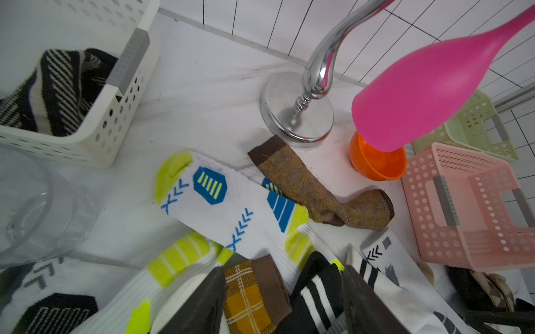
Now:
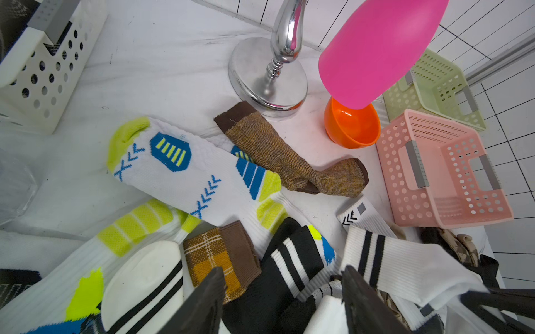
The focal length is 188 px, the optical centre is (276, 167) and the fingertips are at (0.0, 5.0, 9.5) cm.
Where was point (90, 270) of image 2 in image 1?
[140, 301]
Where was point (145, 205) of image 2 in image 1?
[187, 237]
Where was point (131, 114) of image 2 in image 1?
[175, 147]
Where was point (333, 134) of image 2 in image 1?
[358, 165]
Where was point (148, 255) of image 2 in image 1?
[189, 288]
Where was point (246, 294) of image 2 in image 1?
[277, 331]
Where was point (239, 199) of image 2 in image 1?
[270, 232]
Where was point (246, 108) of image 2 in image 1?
[277, 142]
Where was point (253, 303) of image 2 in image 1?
out of view
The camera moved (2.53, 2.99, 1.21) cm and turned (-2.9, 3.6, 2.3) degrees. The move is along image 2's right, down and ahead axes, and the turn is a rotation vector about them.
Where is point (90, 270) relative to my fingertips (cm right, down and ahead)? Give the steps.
In image 1: (140, 301)
Lens distortion: small
Corrected for the turn = (140, 301) rotated by (2.9, -3.6, -2.3) degrees = (132, 299)
Shift in x = 132 - 90 = 42 px
Pixels from centre = 132 - 276 = -144 px
Depth = (focal length × move right - pixels from centre × move ahead) / shift = (188 × 2.53 - (-144) × 1.21) / 42 = (475.64 - (-174.24)) / 42 = 649.88 / 42 = 15.5 cm
Right of the camera ≈ -15.4 cm
Down from the camera ≈ 7.9 cm
Offset = (right, down, depth) - fingertips = (-15.4, 7.9, 15.5) - (0.0, 5.0, 9.5) = (-15.4, 2.9, 6.0) cm
Is that point where the fingertips would close? no
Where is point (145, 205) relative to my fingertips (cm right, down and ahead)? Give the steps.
In image 1: (187, 237)
Lens distortion: small
Corrected for the turn = (187, 237) rotated by (2.9, -3.6, -2.3) degrees = (177, 232)
Shift in x = 177 - 145 = 32 px
Pixels from centre = 177 - 276 = -99 px
Depth = (focal length × move right - pixels from centre × move ahead) / shift = (188 × 2.53 - (-99) × 1.21) / 32 = (475.64 - (-119.79)) / 32 = 595.43 / 32 = 18.6 cm
Right of the camera ≈ -13.0 cm
Down from the camera ≈ 3.5 cm
Offset = (right, down, depth) - fingertips = (-13.0, 3.5, 18.6) - (0.0, 5.0, 9.5) = (-13.0, -1.5, 9.1) cm
Is that point where the fingertips would close? no
